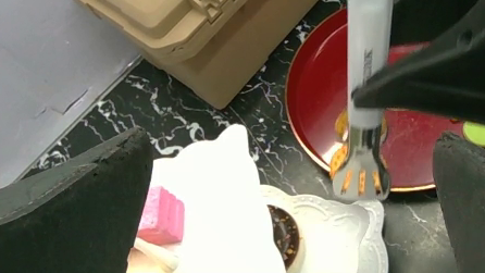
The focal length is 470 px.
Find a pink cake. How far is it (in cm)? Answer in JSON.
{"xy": [161, 231], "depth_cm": 29.4}
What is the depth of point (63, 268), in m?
0.094
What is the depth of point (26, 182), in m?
0.098
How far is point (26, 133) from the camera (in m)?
0.714
